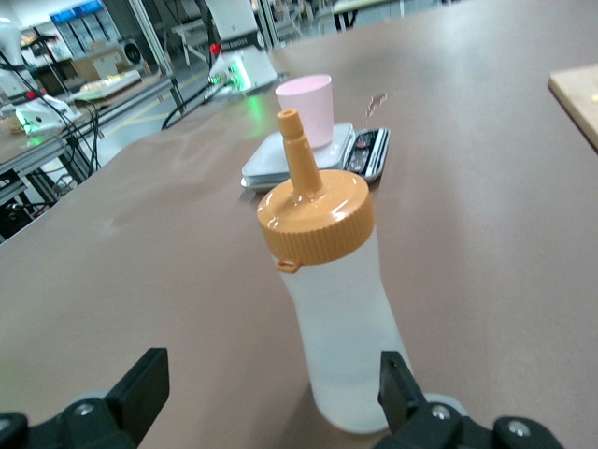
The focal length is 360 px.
A helper must lay a rope straight from the camera to one object. Which requires the longest rope, the cup or the bottle at (316, 220)? The cup.
If you index the photo as a matrix with rows counted from the top, does the cup sit in an earlier row than the bottle at (316, 220)? Yes.
If you convert top-origin pixel y to y-up coordinates using y' = height - y, which has the smaller y', the bottle at (316, 220) or the cup? The bottle.
